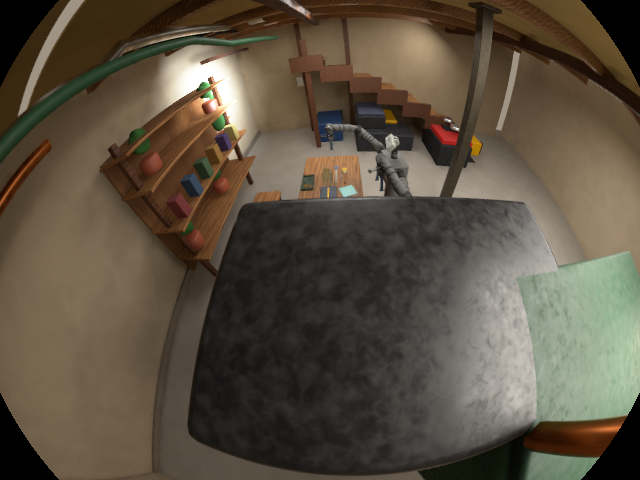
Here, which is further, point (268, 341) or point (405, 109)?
point (405, 109)

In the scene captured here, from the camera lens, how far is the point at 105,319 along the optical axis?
129.1cm

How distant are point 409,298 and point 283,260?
36.6 cm

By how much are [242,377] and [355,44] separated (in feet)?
18.313

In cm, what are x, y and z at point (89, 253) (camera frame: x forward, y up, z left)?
(119.8, -13.1, 224.1)

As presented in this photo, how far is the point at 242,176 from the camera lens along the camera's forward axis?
3144 millimetres

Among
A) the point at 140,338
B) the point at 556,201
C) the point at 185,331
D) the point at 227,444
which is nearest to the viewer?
the point at 227,444

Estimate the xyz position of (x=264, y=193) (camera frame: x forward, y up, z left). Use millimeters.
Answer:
(2696, 610, 728)

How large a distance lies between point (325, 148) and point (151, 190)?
147.52 inches

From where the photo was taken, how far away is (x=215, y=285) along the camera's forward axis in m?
0.596

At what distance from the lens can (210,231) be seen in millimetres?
2515

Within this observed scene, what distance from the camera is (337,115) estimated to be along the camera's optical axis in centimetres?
442.4

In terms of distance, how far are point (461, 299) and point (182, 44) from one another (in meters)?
1.841

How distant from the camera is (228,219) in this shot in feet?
11.311

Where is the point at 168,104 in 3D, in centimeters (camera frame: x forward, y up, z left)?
(206.9, 193.4, 216.3)

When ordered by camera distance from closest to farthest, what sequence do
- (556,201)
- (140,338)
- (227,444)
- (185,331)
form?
(227,444) → (140,338) → (185,331) → (556,201)

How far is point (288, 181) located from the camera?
3830 millimetres

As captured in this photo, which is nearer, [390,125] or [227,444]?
[227,444]

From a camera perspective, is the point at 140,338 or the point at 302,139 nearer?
the point at 140,338

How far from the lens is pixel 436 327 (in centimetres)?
44.3

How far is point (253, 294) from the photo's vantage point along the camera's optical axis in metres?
0.561

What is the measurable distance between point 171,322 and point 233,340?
2693 mm

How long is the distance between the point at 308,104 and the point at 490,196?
4.460 meters
